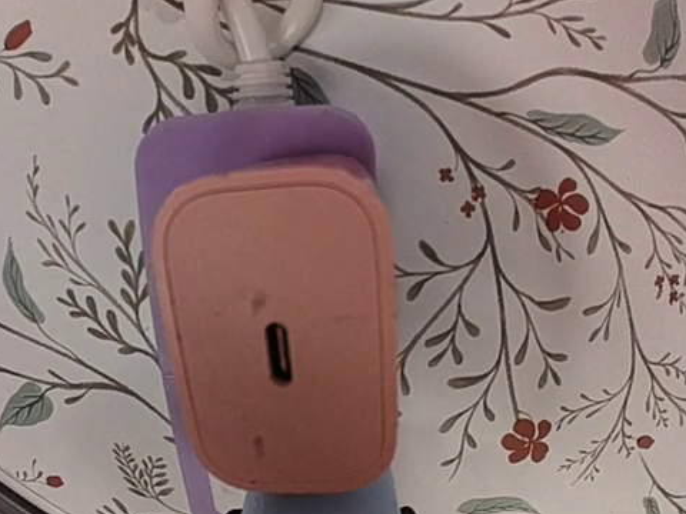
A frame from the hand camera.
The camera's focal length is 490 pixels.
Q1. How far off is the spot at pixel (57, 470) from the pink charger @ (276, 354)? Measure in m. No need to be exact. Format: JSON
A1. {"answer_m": 0.14}

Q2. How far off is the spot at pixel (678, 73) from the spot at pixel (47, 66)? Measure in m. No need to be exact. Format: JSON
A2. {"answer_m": 0.18}

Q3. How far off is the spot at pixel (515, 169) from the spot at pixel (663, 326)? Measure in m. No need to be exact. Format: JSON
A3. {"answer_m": 0.07}

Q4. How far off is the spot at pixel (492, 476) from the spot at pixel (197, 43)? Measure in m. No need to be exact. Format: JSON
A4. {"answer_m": 0.15}

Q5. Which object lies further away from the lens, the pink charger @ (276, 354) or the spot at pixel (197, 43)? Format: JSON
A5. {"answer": "spot at pixel (197, 43)"}

